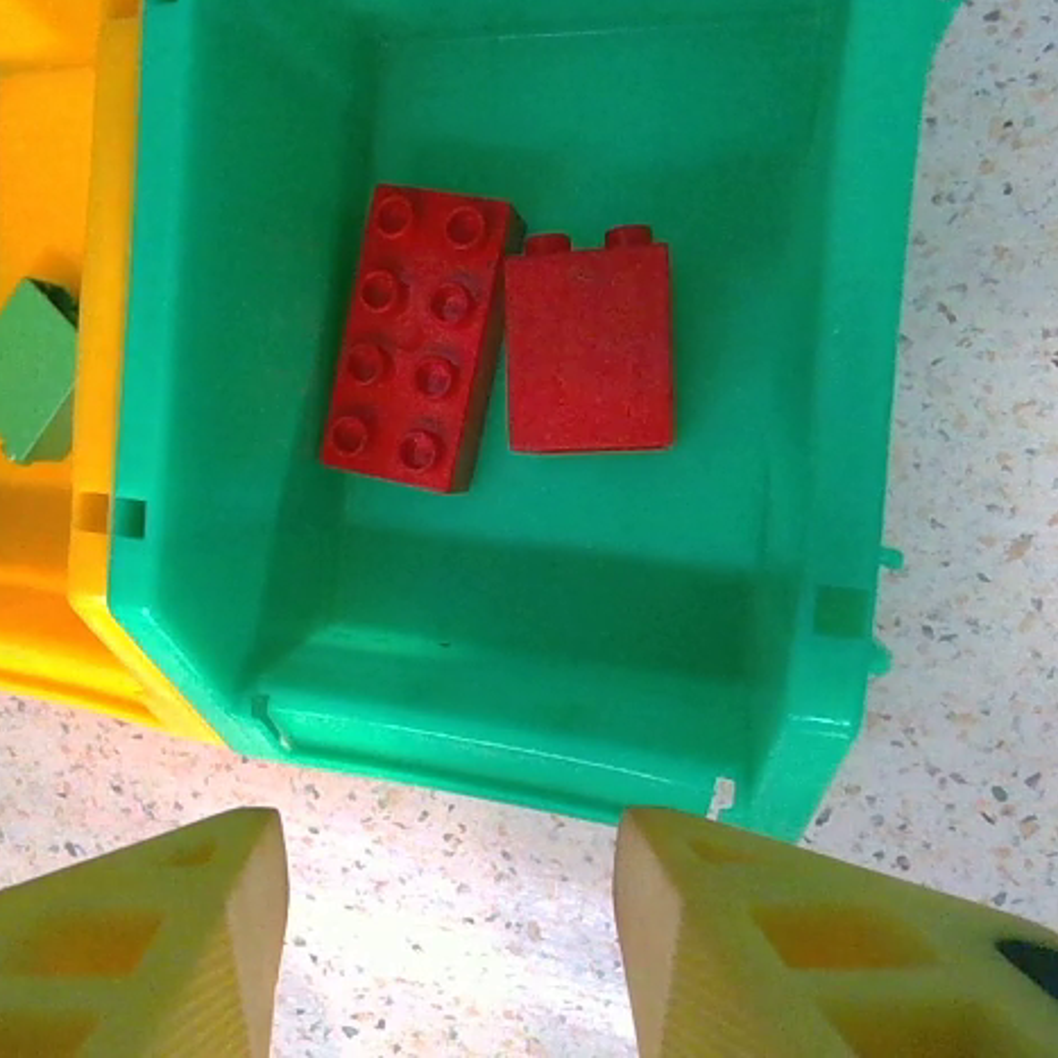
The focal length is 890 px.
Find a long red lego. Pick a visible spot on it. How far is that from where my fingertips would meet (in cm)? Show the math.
Where the fingertips would meet: at (449, 852), depth ≈ 9.3 cm
Long red lego: at (424, 316), depth ≈ 19.3 cm
Ahead = object depth − fingertip depth = 19.3 − 9.3 = 10.0 cm
Right of the fingertips ≈ -0.4 cm
Down from the fingertips ≈ -8.0 cm
Total distance = √(ahead² + right² + down²) = √(10.0² + (-0.4)² + (-8.0)²) = 12.8 cm
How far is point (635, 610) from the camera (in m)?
0.202
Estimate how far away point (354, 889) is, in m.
0.232
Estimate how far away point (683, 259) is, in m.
0.195
